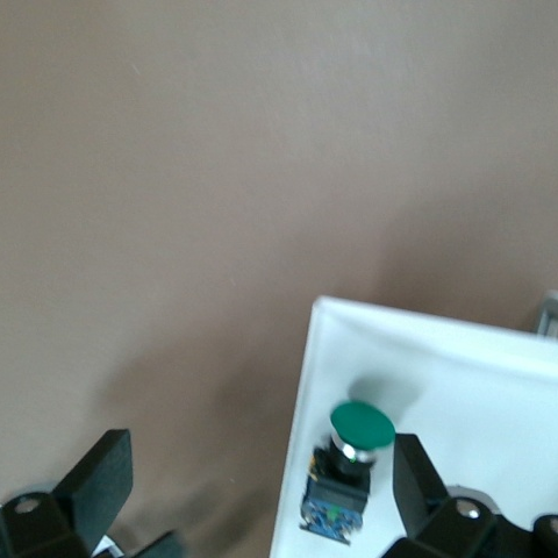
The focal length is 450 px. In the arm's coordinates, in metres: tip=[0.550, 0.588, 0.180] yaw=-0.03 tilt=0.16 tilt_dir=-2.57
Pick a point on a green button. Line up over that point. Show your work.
Green button: at (360, 424)
Spot straight below the gripper: (311, 309)
Gap right in the picture ≈ 0.036 m
Gap up in the picture ≈ -0.023 m
Picture right, in the arm's axes = (cos(yaw), sin(yaw)) = (cos(-0.03), sin(-0.03)) = (1.000, -0.030)
Picture up, in the arm's axes = (-sin(yaw), cos(yaw)) = (0.030, 1.000)
Move = gap right × picture right + gap up × picture up = 0.036 × (1.000, -0.030) + (-0.023) × (0.030, 1.000) = (0.035, -0.024) m
Goal = tip + move = (0.550, 0.588) + (0.035, -0.024) = (0.585, 0.564) m
Length of the move = √(0.035² + (-0.024)²) = 0.042 m
Lined up before moving (within 0.02 m)? 0.042 ≥ 0.02, so no
